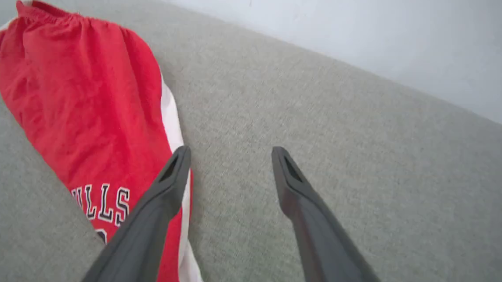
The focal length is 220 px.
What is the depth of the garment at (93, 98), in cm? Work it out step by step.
Actual size ≈ 14.1 cm
Edges: (32, 144), (153, 54)
Size in the image = √((153 - 32)² + (144 - 54)²) = 151 px
Distance = focal length · actual size / size in the image = 220 · 14.1 / 151 = 20.5 cm
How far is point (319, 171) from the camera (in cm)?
19.9
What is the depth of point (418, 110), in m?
0.280
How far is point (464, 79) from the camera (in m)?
0.367
